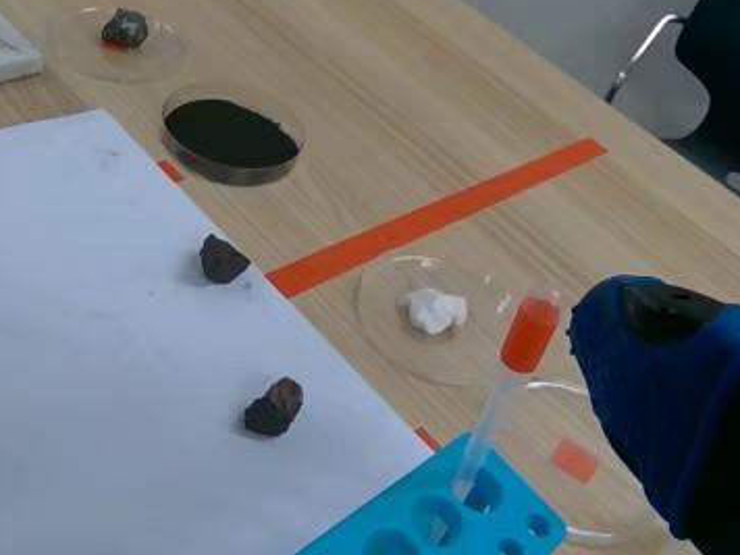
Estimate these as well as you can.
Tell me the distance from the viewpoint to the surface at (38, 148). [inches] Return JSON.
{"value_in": 17.8}
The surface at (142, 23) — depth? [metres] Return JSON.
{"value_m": 0.543}
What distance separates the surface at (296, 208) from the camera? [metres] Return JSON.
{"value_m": 0.479}
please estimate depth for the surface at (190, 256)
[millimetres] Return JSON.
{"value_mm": 427}
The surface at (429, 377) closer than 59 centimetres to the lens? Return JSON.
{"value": true}
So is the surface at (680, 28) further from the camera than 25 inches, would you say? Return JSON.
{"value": true}
